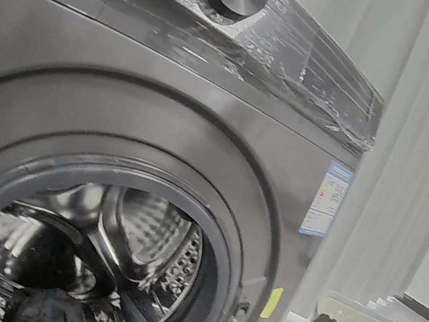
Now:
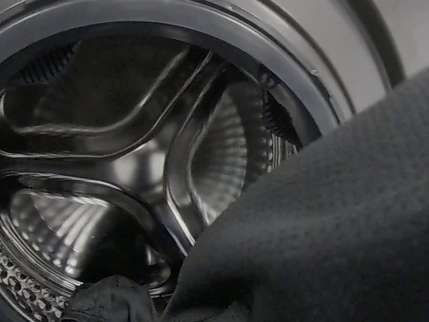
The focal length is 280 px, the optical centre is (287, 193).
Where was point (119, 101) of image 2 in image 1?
hidden
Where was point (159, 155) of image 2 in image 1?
[96, 190]
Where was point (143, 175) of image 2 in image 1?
[80, 202]
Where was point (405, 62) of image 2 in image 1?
[276, 190]
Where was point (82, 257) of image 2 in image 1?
[19, 260]
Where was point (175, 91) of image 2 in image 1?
hidden
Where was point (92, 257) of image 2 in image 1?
[29, 261]
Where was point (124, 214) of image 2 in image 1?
[59, 232]
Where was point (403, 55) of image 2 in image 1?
[275, 188]
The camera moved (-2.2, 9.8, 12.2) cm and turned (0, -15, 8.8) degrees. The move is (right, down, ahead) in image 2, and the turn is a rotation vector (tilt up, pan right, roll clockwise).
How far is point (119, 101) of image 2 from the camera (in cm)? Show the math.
Same point in image 1: hidden, so can't triangulate
Estimated depth: about 35.5 cm
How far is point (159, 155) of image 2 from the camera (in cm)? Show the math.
Same point in image 1: (96, 190)
Lens distortion: too large to triangulate
Estimated depth: about 39.8 cm
